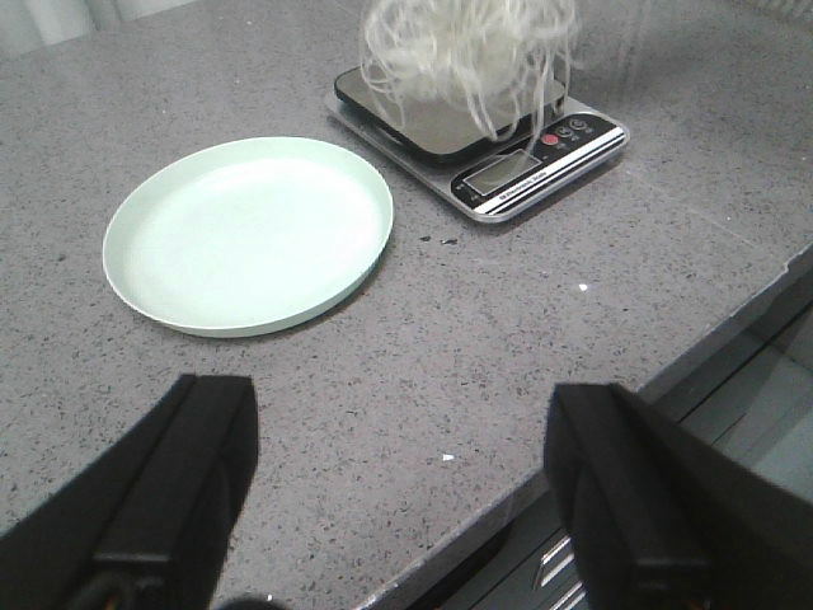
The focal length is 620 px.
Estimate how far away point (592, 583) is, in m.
0.087
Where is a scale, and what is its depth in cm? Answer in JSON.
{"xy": [492, 181], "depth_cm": 41.6}
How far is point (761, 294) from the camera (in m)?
0.365
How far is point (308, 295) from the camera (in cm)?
37.6
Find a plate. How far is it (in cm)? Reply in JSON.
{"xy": [249, 235], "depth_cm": 41.7}
